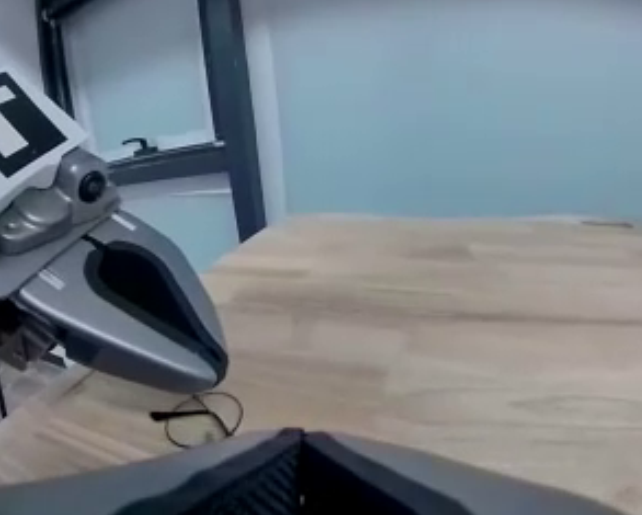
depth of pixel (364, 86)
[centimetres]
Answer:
95.9 centimetres
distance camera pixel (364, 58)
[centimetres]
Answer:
92.7 centimetres
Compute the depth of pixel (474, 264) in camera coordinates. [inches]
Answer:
16.9 inches
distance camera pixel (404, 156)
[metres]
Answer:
1.009 metres
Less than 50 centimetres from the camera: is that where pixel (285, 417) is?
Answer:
yes
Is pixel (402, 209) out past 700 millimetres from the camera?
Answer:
yes
